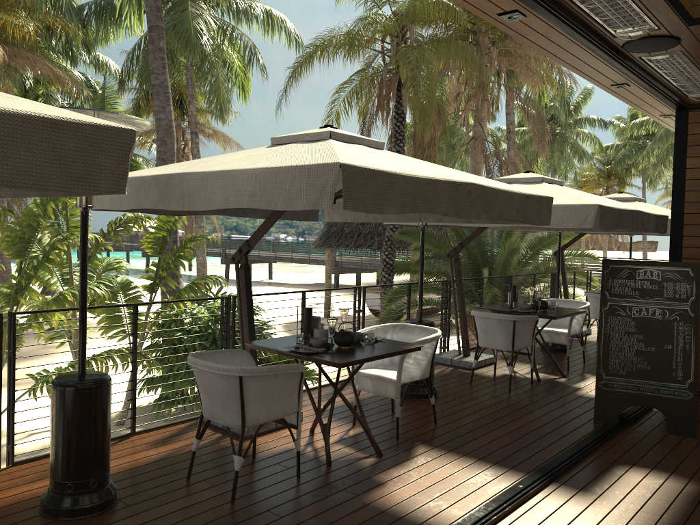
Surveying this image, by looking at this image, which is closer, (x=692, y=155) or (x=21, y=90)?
(x=692, y=155)

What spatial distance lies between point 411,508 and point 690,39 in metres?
3.65

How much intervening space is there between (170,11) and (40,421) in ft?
51.3

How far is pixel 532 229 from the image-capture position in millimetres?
8148

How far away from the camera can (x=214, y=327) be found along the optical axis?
10.5 meters

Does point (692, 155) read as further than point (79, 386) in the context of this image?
Yes

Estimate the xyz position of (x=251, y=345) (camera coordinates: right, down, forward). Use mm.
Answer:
(-698, 673, 4310)

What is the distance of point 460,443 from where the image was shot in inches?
180

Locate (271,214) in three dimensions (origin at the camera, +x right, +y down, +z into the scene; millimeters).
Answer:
(-618, -281, 4745)

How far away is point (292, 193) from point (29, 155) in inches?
53.0

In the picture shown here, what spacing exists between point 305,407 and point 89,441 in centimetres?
238

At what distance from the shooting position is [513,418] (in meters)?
5.24

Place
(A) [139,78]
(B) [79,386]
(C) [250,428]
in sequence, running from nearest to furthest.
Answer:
(B) [79,386] → (C) [250,428] → (A) [139,78]

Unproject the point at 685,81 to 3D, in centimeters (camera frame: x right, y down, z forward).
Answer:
(298, -151, 537)

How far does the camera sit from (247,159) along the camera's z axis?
360 centimetres

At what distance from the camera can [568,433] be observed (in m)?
4.87

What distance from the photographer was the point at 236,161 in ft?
11.8

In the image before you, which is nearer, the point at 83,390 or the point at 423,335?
the point at 83,390

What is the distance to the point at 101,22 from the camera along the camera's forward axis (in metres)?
22.0

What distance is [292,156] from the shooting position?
3.33 m

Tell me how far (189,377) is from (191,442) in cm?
612

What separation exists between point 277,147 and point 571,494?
9.35ft

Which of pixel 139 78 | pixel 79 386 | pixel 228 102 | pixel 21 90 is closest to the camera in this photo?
pixel 79 386
